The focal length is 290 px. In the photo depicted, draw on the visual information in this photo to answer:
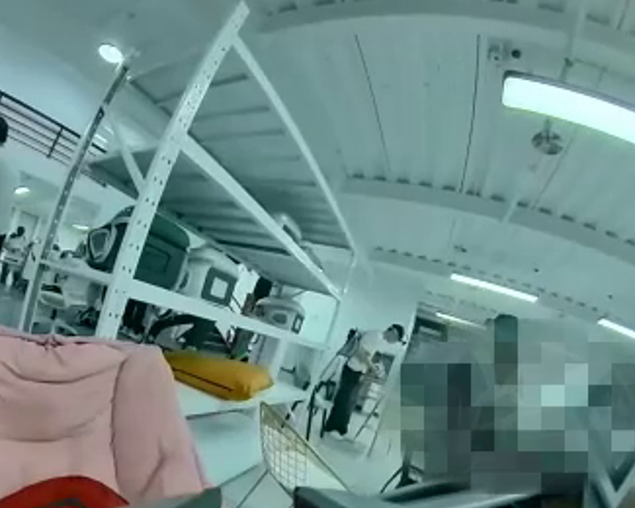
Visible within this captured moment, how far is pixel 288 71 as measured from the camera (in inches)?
82.08

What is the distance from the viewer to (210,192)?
1.093m

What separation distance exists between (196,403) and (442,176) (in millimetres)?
2787

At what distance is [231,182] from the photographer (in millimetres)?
950

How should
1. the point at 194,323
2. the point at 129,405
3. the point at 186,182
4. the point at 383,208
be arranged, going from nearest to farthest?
the point at 129,405
the point at 186,182
the point at 194,323
the point at 383,208

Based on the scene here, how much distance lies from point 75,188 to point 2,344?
799 millimetres

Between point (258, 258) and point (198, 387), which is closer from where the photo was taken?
point (198, 387)

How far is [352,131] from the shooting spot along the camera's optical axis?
2599 mm

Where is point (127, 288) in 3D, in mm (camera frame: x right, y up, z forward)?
(-461, -63, 634)

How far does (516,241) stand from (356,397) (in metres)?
2.565

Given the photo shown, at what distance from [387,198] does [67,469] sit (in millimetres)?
3147

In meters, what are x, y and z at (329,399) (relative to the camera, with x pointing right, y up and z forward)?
(0.181, -1.618, 3.077)

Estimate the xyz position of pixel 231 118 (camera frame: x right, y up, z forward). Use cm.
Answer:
(-35.0, 61.2, 128.1)

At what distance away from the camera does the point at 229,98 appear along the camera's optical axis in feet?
3.811

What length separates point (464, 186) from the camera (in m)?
2.826

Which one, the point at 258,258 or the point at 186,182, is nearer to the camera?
the point at 186,182

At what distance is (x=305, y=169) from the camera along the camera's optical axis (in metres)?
1.550

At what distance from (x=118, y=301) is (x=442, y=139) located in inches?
98.77

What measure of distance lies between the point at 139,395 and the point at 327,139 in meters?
2.637

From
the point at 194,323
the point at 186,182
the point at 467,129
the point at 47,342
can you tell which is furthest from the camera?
the point at 467,129

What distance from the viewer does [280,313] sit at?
2.100 metres

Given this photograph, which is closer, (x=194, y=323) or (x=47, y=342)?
(x=47, y=342)

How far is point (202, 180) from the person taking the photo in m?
1.007
